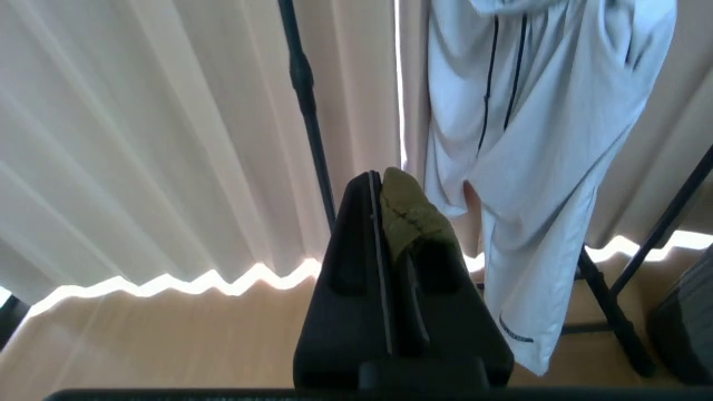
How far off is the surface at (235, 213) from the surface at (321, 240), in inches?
Roughly 10.4 inches.
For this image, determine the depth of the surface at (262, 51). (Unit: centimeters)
Somewhere near 70.5 centimeters.
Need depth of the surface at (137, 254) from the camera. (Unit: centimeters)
Depth: 115.0 centimeters.
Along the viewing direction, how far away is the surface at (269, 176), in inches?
That's 36.3 inches.
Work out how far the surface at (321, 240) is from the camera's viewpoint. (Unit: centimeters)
Estimated at 111.1 centimeters.
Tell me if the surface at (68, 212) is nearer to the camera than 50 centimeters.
no
